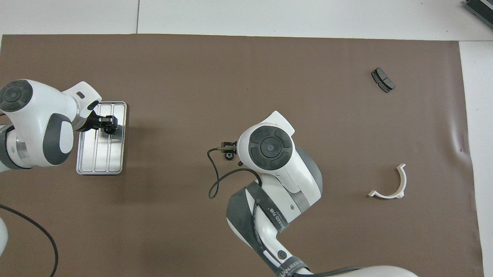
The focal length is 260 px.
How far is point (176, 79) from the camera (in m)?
0.905
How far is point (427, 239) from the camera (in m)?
0.846
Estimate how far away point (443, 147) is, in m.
0.883
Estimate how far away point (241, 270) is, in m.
0.822
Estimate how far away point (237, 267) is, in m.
0.822
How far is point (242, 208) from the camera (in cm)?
44.2
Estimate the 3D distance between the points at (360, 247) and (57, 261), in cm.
95.4
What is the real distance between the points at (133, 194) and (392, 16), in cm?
108.8
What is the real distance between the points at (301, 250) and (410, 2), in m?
0.957
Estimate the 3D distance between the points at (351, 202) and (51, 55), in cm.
114.2
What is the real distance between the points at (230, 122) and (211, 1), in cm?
45.1
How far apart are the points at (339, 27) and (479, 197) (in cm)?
73.2
